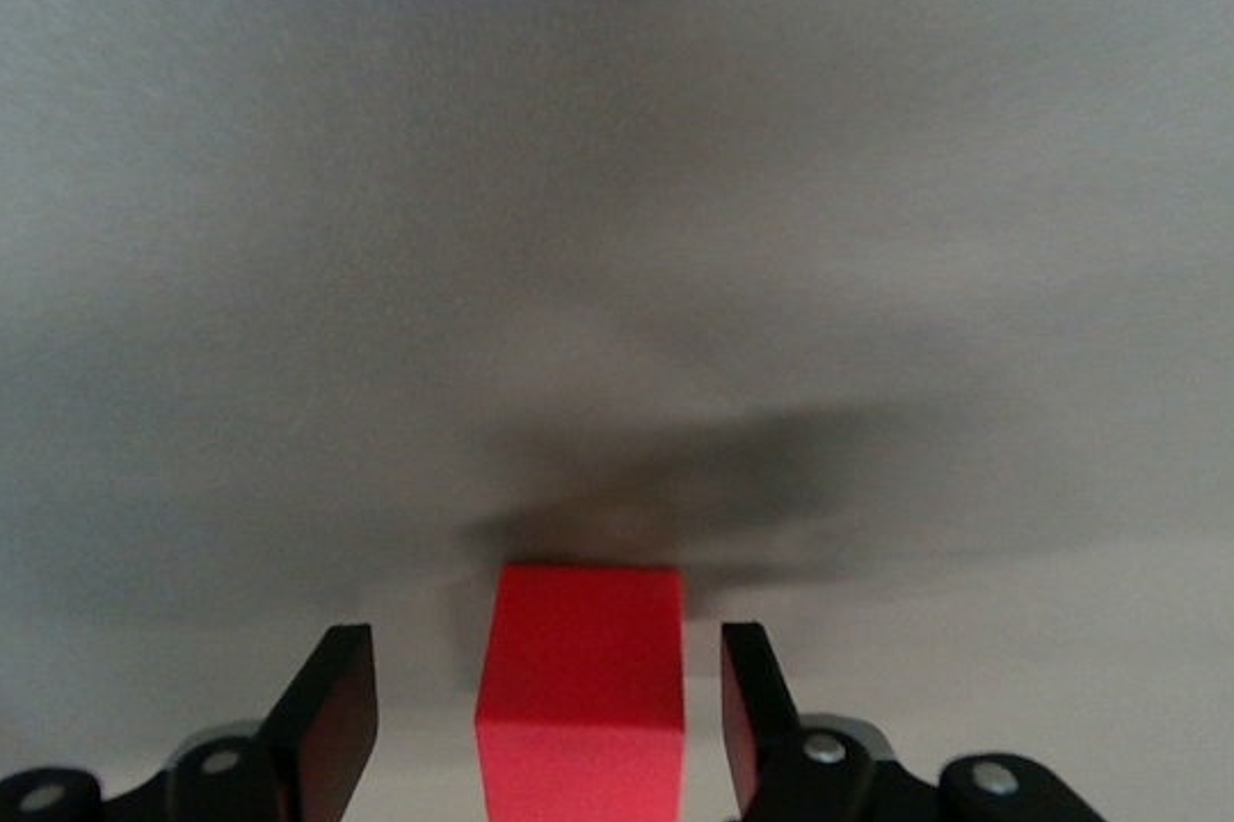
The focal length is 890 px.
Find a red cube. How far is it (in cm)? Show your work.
Location: (581, 699)
Endpoints: (479, 698), (682, 704)
Apparent span = √((682 − 479)² + (704 − 698)²) = 203 px
Actual span ≈ 3.5 cm
Distance from the camera = focal length × actual span ÷ apparent span = 890 × 3.5 ÷ 203 = 15.3 cm
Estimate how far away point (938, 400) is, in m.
0.147
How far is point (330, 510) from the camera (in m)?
0.168
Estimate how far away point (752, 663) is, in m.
0.138
